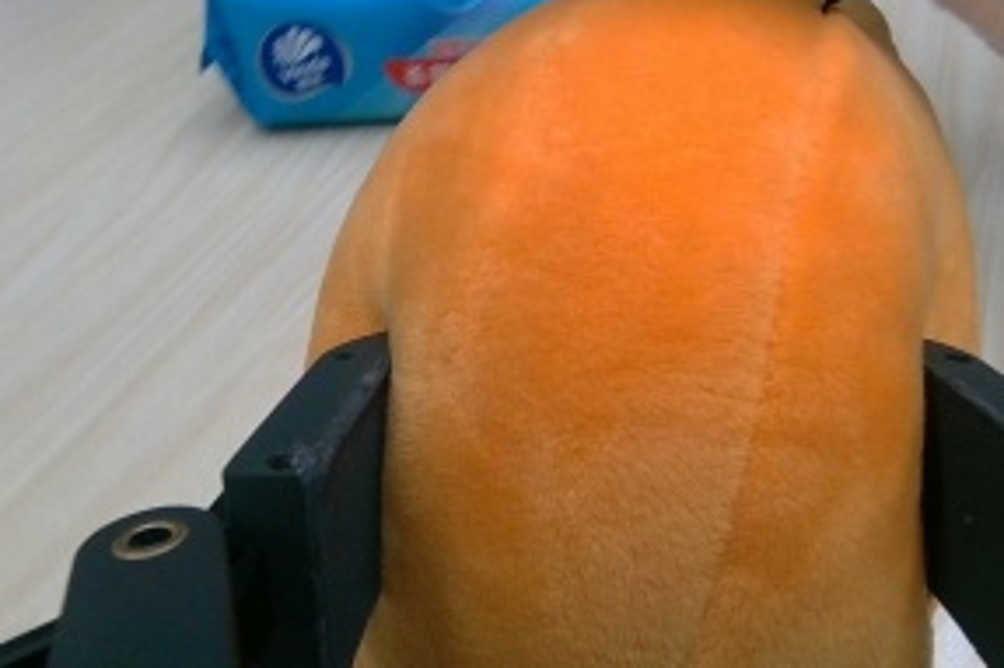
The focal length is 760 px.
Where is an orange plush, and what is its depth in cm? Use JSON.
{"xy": [652, 253], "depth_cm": 7.4}
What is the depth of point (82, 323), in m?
0.242
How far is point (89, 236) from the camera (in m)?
0.274
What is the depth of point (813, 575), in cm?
7.1
